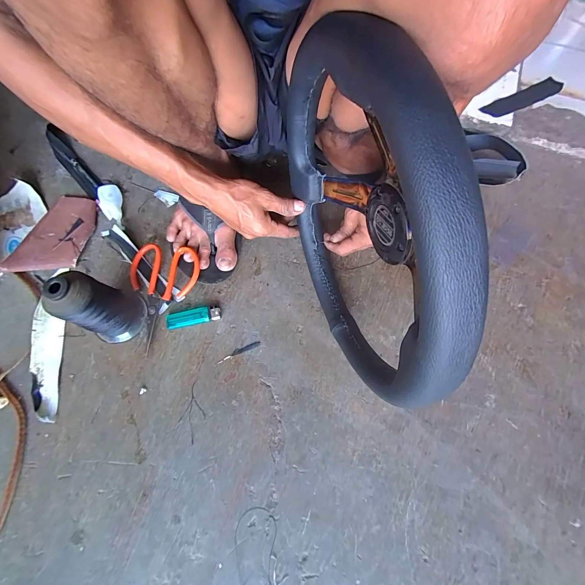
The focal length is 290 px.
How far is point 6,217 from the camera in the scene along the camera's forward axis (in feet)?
1.639

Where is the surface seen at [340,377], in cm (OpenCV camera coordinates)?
(7.0, 12.4, 43.1)

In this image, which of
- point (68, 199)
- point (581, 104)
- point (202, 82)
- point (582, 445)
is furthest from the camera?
point (581, 104)

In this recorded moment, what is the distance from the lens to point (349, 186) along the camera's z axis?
46.3 centimetres

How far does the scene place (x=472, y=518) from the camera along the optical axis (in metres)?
0.379

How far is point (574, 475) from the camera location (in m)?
0.394

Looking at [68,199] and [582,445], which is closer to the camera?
[582,445]

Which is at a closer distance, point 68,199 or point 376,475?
point 376,475

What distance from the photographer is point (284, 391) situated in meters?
0.424

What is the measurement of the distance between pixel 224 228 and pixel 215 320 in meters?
0.143

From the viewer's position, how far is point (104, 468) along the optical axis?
0.387 metres

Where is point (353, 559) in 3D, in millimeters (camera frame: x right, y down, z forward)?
(75, 324, 365)

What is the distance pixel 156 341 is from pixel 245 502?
0.248 m

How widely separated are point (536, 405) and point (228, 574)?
46.1cm

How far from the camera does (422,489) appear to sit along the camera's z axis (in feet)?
1.276

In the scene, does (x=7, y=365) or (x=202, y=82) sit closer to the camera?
(x=202, y=82)

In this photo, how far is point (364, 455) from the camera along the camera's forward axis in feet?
1.316

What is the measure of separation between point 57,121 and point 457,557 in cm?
67.9

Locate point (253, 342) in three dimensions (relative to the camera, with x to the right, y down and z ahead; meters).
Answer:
(-0.058, 0.075, 0.442)

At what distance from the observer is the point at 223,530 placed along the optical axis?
0.370m

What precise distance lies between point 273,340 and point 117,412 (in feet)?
0.767

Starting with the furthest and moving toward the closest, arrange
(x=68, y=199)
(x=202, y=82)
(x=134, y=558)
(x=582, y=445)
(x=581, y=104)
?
(x=581, y=104) > (x=68, y=199) > (x=582, y=445) > (x=134, y=558) > (x=202, y=82)

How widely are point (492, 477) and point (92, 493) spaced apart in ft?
1.699
